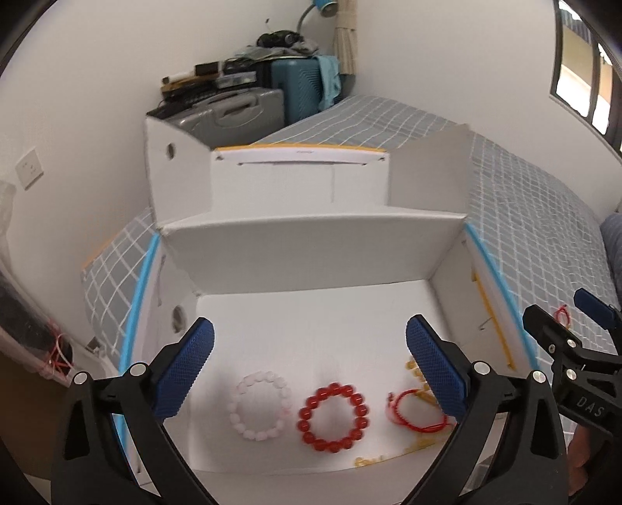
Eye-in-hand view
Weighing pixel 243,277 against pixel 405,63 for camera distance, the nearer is pixel 243,277.
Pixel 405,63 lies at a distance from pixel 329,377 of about 124.6 centimetres.
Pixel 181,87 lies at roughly 52.4 centimetres from the camera.
